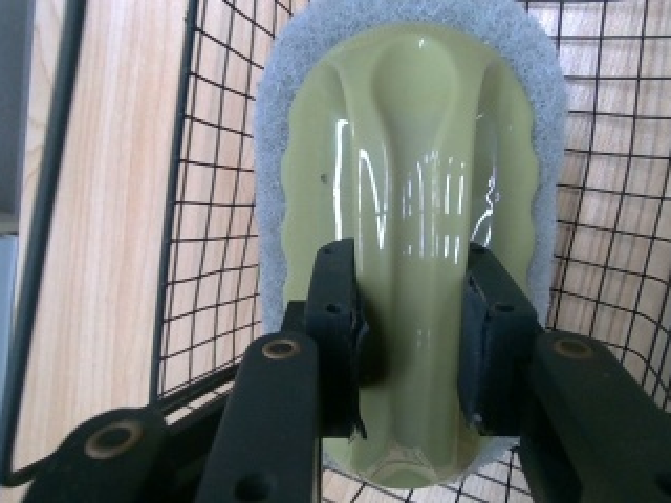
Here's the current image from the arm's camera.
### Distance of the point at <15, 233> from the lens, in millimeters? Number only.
1158

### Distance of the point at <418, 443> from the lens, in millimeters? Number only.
87

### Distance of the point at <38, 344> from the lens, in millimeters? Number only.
311

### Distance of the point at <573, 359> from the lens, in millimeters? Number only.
67

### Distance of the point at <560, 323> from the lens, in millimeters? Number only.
167

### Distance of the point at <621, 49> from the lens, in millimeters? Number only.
151

